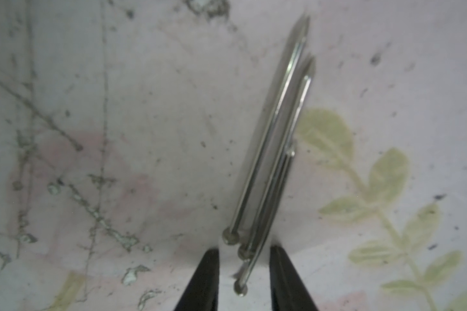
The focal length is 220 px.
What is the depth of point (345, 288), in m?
0.109
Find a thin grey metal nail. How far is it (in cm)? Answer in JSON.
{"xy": [297, 41], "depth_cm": 5.7}
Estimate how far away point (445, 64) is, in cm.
6.1
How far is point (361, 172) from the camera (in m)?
0.077
